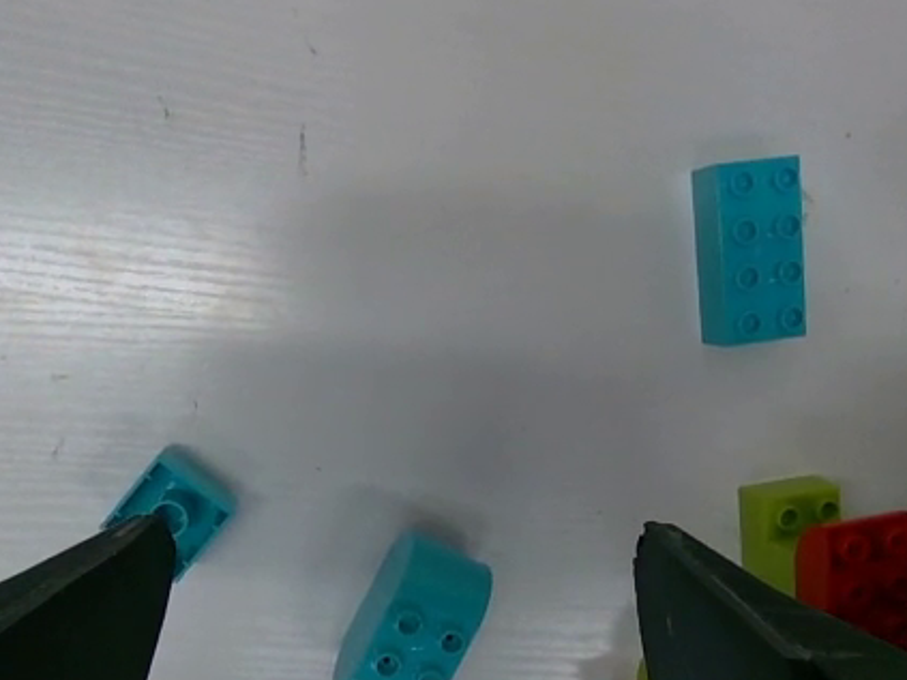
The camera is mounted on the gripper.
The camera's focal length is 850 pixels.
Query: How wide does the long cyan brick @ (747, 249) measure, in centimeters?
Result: 3.6 cm.
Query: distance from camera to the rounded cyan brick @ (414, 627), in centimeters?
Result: 27.9 cm.
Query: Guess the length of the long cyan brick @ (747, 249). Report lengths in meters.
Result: 0.061 m.
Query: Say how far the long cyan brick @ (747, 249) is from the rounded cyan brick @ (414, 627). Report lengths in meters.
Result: 0.173 m.
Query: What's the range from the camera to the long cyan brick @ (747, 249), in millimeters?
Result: 291 mm.
